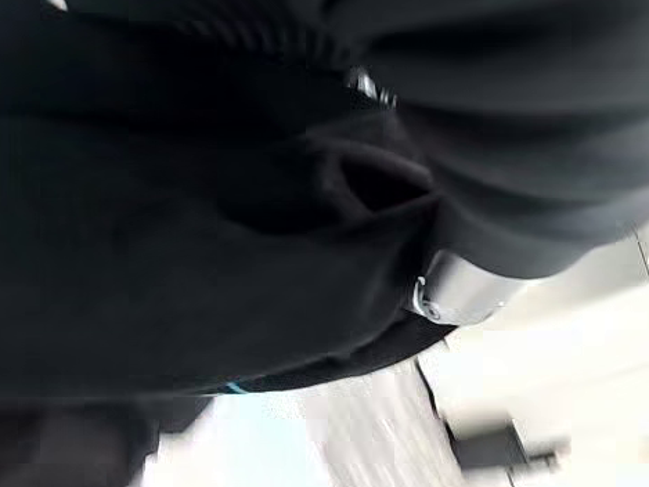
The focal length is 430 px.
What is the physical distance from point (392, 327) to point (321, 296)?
2.9cm

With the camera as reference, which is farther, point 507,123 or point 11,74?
point 11,74

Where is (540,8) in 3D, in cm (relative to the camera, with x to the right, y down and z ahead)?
(2.4, -2.5, 5.1)

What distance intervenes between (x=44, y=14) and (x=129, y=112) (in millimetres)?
24

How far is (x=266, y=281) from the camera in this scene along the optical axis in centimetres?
9.6

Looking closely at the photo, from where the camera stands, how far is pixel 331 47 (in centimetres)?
9.1

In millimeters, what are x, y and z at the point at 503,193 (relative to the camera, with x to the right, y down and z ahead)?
(31, -8, 77)

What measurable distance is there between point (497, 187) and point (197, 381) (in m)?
0.077

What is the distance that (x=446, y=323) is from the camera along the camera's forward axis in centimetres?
11.6

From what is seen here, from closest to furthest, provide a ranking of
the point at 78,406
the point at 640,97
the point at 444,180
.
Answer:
the point at 640,97
the point at 444,180
the point at 78,406

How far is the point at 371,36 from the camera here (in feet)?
0.213

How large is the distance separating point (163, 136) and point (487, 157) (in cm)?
6.6

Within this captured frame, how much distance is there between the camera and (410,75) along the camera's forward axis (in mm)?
65

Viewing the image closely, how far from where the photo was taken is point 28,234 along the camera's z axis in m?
0.091

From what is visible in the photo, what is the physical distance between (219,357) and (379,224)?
0.161 ft

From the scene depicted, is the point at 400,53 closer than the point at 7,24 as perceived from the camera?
Yes

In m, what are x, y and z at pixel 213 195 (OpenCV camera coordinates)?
(-0.024, -0.010, 0.094)

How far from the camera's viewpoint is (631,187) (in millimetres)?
70

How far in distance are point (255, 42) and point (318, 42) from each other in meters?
0.014

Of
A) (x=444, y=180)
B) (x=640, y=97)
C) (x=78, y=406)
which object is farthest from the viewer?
(x=78, y=406)

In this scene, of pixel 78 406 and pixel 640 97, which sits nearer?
pixel 640 97

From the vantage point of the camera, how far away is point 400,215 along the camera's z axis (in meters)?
0.102

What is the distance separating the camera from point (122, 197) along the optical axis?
0.297 feet
